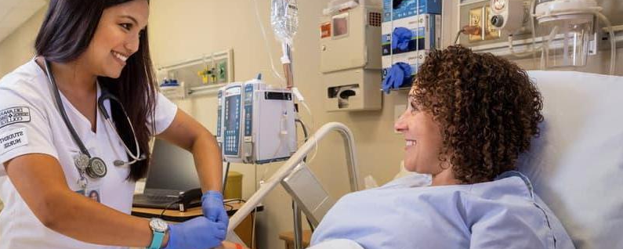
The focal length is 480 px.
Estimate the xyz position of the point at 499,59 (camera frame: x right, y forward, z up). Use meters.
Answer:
(0.47, 1.19, 0.16)

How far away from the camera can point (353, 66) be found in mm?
2077

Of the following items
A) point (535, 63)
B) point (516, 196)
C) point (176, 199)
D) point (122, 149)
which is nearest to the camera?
point (516, 196)

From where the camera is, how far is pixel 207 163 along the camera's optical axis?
1.44 m

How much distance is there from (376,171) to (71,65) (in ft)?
4.58

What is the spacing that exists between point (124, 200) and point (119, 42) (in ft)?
1.41

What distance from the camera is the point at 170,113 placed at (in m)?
1.45

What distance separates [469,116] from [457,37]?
0.72 meters

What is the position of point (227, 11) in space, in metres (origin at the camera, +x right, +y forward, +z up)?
(-0.56, 3.17, 0.75)

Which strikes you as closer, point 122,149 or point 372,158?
point 122,149

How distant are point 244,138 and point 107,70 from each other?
57cm

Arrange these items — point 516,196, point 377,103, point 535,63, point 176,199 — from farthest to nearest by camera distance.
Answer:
point 176,199
point 377,103
point 535,63
point 516,196

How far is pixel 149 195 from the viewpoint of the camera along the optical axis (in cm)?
280

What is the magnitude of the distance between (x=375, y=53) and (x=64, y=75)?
1.29 metres

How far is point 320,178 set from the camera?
2.53 metres

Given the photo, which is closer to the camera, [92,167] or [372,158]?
[92,167]

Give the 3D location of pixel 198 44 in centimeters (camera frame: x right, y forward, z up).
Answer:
(-84, 356, 60)

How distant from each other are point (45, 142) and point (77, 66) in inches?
9.2

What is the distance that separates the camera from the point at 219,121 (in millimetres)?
1761

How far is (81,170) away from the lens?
1.14 m

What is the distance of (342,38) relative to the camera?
6.97 feet

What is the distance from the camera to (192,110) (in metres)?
3.69
